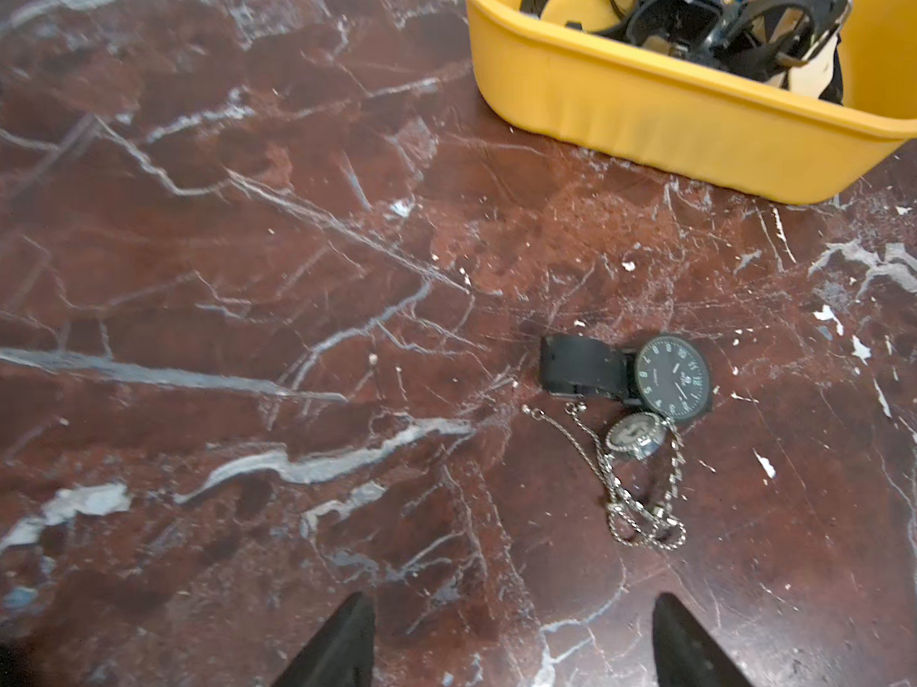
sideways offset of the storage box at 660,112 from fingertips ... 68mm right.
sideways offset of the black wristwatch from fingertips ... 65mm right.
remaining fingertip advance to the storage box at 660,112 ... 168mm.
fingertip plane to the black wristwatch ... 114mm.
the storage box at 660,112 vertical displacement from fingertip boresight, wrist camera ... 102mm up.
